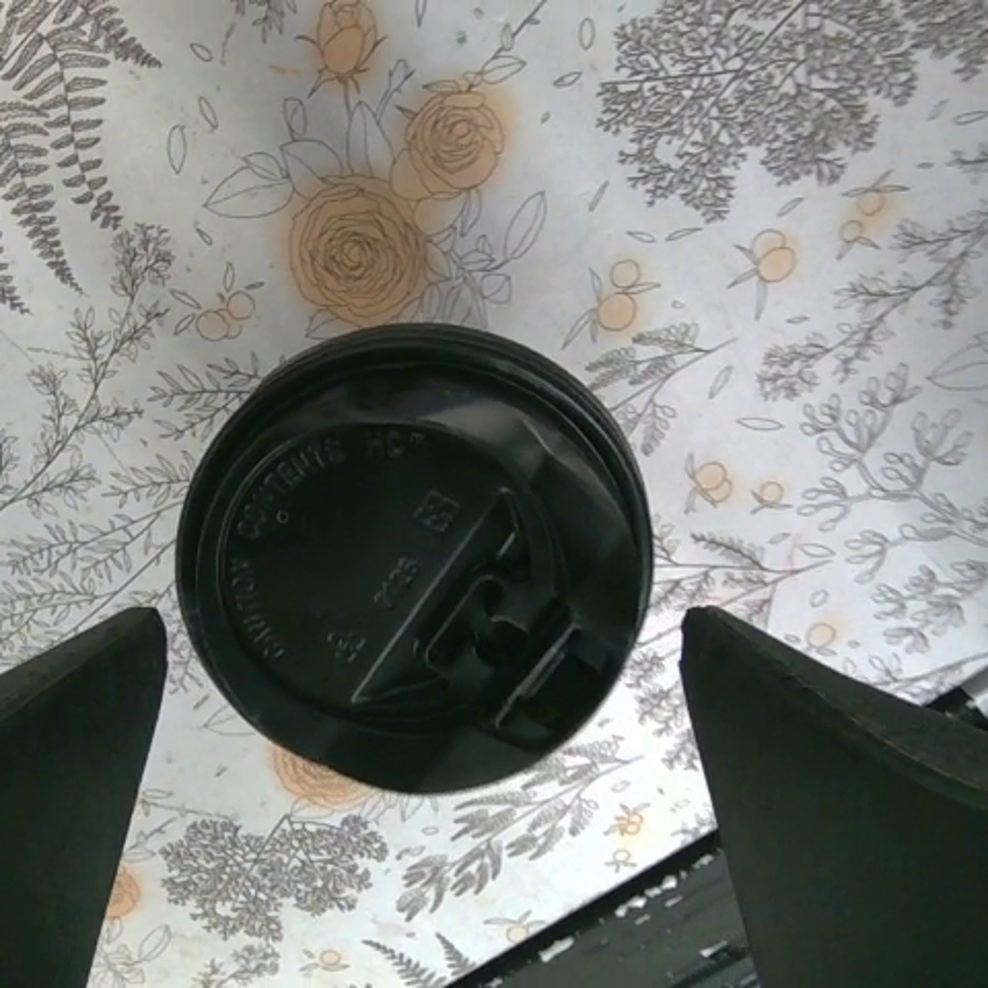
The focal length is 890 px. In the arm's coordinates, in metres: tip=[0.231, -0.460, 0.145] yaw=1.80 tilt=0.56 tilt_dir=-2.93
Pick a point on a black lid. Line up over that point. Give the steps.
Black lid: pixel (414, 560)
Where the gripper would land: (427, 596)
Error right in the picture ≈ -0.003 m
Error up in the picture ≈ 0.007 m
Picture right, in the arm's axes = (cos(yaw), sin(yaw)) = (cos(1.80), sin(1.80)) = (-0.227, 0.974)
Picture up, in the arm's axes = (-sin(yaw), cos(yaw)) = (-0.974, -0.227)
Move = error right * picture right + error up * picture up = -0.003 * (-0.227, 0.974) + 0.007 * (-0.974, -0.227) = (-0.006, -0.005) m
New position = tip + move = (0.231, -0.460) + (-0.006, -0.005) = (0.225, -0.465) m
Length of the move = sqrt((-0.006)^2 + (-0.005)^2) = 0.008 m
Lined up already (within 0.02 m)? 0.008 < 0.02, so yes
